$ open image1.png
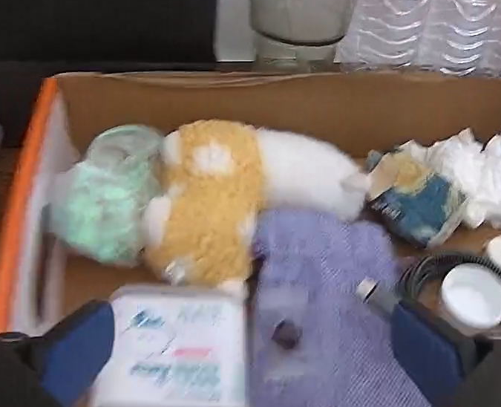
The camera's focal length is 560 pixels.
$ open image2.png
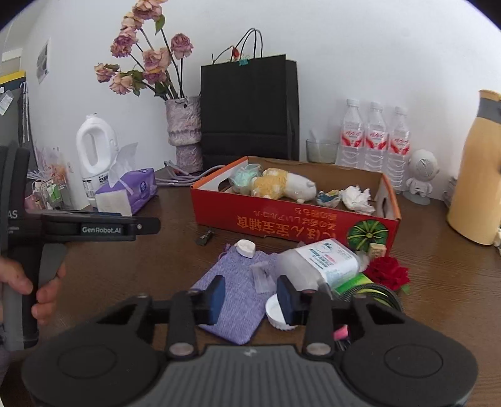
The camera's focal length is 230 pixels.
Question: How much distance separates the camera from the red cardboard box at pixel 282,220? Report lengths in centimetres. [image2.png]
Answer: 33.4

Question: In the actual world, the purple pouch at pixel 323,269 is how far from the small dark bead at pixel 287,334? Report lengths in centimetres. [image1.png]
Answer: 4.1

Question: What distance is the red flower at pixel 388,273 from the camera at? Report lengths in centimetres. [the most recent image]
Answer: 23.6

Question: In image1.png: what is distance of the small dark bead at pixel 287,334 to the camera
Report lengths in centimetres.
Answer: 26.6

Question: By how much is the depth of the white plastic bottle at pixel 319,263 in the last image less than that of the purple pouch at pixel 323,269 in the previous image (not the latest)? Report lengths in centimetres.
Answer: 4.4

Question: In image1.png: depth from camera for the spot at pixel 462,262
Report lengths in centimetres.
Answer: 30.4

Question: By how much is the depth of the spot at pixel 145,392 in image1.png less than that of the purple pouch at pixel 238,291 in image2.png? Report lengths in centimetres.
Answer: 4.6

